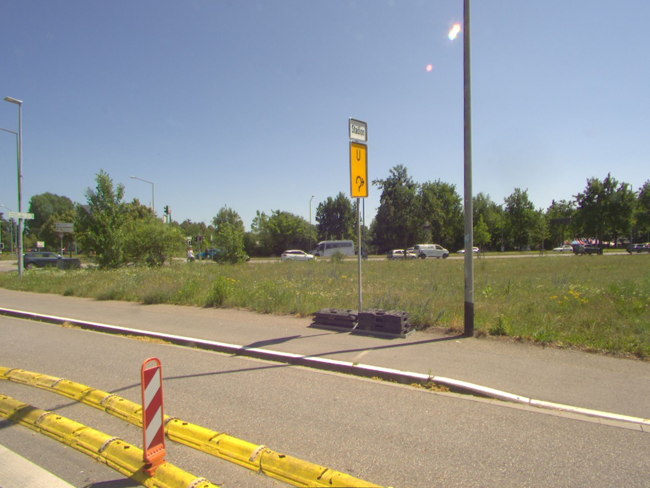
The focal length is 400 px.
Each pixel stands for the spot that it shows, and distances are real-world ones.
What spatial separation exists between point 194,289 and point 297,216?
191 ft

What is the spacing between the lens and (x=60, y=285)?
1459 cm

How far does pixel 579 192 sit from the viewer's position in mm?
54943

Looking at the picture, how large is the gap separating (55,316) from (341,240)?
58.3 metres

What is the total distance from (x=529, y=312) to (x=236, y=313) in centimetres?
623

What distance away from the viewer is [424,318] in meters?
7.03

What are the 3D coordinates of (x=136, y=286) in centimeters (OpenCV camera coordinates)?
(-582, 127, 1247)

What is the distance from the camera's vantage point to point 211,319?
8.26 meters

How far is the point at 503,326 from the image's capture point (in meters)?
6.35

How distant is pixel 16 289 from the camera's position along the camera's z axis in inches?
600

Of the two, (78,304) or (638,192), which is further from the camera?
(638,192)

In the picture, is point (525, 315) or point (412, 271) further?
point (412, 271)

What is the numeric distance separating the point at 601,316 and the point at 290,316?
5.76 meters

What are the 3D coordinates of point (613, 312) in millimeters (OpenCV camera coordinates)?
(5074, 1165, 6876)

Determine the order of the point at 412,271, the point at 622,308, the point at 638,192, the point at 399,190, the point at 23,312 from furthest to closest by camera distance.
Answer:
the point at 638,192 → the point at 399,190 → the point at 412,271 → the point at 23,312 → the point at 622,308

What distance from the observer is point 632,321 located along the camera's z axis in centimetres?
686

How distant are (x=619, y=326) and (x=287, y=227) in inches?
2523

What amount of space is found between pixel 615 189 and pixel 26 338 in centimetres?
6297

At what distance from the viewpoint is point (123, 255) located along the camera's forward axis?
24.6 m

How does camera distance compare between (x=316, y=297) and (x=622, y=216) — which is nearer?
(x=316, y=297)

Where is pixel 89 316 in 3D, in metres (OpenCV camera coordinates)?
(-5.34, 1.57, 9.15)

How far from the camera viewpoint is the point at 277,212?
68.0 metres

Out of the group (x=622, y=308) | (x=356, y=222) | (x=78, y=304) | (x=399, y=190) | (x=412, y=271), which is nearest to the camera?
(x=622, y=308)
